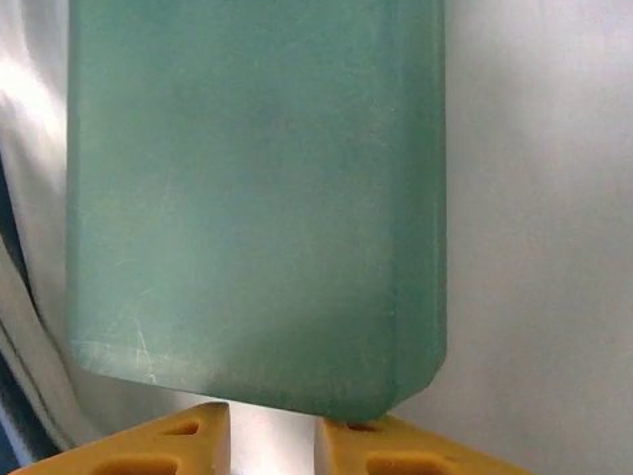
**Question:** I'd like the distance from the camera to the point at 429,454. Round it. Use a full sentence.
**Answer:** The distance between the lens and the point at 429,454 is 0.07 m.

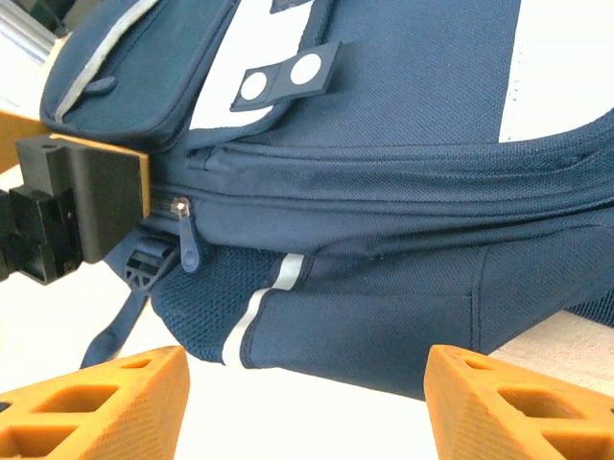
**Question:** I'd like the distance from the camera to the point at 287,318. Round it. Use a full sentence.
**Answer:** The distance between the lens and the point at 287,318 is 0.17 m.

